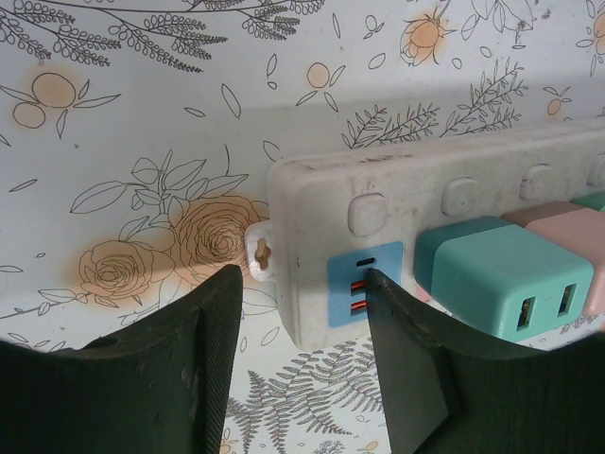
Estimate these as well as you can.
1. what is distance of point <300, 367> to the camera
From where the picture was taken, point <300, 367> is about 19.9 centimetres away.
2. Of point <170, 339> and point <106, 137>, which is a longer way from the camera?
For point <170, 339> versus point <106, 137>, the deeper object is point <106, 137>.
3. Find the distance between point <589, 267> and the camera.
The distance between the camera and point <589, 267> comes out to 12.2 centimetres.
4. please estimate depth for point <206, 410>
In this image, the depth of point <206, 410> is roughly 9.9 centimetres.
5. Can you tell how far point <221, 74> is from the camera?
From where the picture was taken, point <221, 74> is about 13.1 centimetres away.
